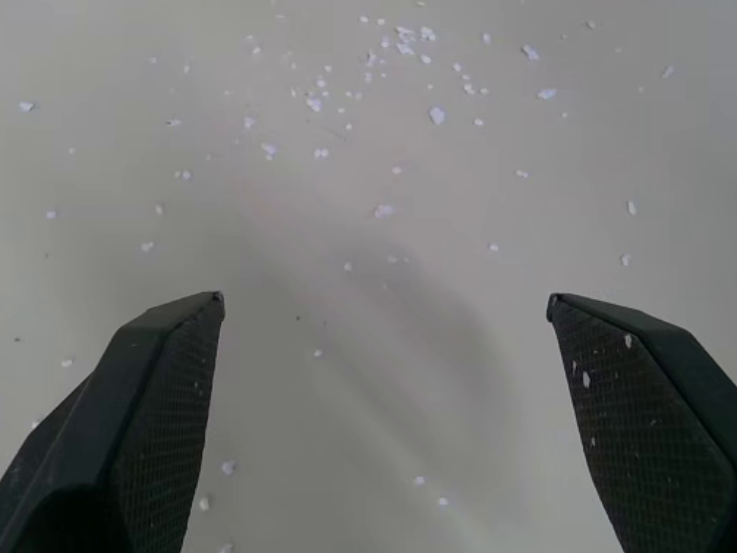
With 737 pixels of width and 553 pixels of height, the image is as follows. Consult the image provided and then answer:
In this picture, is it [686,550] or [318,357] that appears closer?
[686,550]

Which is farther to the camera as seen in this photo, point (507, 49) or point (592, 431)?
point (507, 49)

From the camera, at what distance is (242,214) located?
0.536 ft

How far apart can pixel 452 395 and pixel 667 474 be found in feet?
0.27

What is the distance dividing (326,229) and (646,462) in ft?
0.36

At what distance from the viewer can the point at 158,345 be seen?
72 mm

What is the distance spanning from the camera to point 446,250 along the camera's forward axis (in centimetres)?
16.9

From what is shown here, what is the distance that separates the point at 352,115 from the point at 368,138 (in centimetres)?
1.0

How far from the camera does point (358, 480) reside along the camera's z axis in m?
0.14

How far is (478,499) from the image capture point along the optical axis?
5.51 inches

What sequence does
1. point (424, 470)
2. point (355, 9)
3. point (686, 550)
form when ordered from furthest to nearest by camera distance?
point (355, 9) > point (424, 470) > point (686, 550)

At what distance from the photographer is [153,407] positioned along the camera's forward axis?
0.07m

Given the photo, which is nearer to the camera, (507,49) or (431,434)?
(431,434)

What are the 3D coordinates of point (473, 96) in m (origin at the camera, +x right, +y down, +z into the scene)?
(0.035, -0.061, 0.196)

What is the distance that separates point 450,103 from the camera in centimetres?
19.3

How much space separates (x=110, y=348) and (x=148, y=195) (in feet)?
0.33

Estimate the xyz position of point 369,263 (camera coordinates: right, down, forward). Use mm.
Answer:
(0, -4, 163)

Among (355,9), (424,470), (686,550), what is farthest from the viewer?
(355,9)

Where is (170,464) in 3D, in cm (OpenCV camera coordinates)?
(-2.5, 2.4, 7.3)

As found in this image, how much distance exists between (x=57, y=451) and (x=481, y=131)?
0.16 m

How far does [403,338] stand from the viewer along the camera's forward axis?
0.15m

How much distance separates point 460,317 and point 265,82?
98mm

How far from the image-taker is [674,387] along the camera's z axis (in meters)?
0.07
